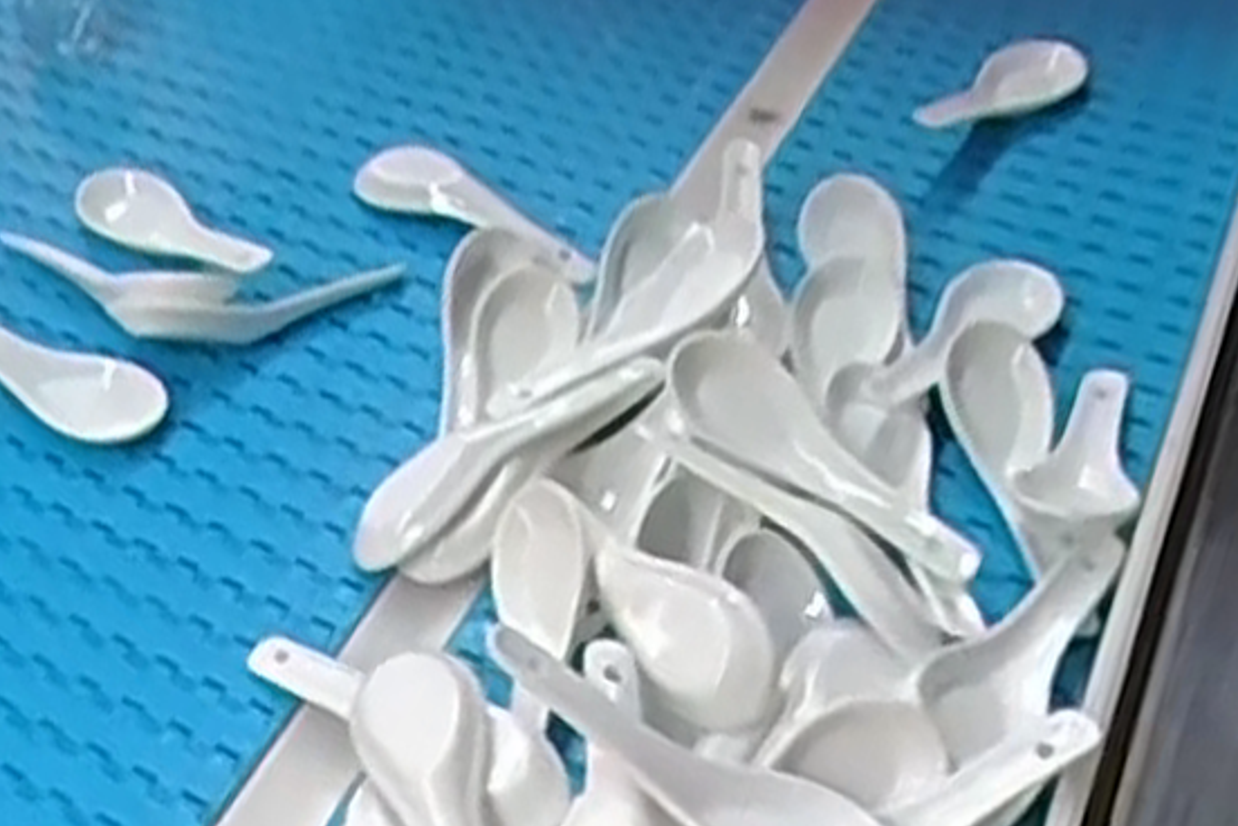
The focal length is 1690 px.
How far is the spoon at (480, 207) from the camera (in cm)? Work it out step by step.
Opposite edges: (355, 172), (595, 265)
Physical size across the view ≈ 11.1 cm
Size in pixels = √((595 - 355)² + (265 - 172)²) = 257 px
Distance = focal length × physical size / size in pixels = 1690 × 11.1 / 257 = 73.0 cm
